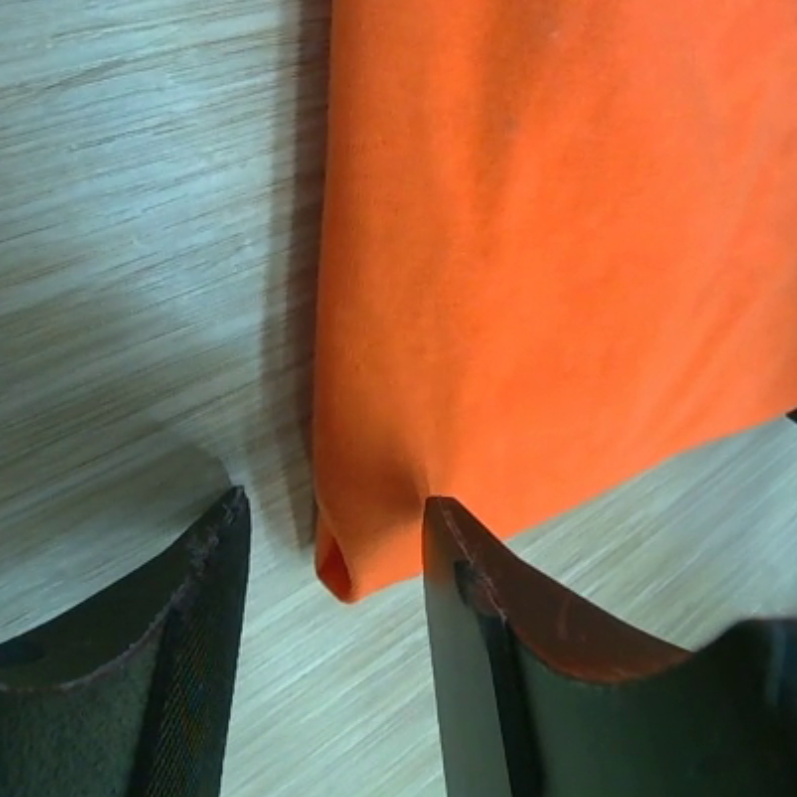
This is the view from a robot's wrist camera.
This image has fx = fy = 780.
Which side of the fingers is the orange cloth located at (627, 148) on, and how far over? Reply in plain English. I'd say 59 mm right.
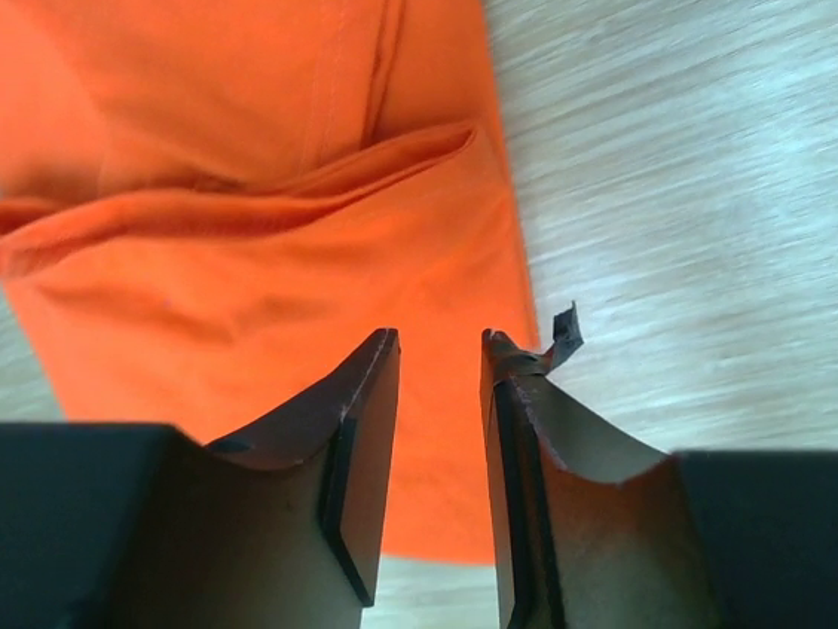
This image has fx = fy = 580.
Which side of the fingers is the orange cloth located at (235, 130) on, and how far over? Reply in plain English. I'd say 71 mm left.
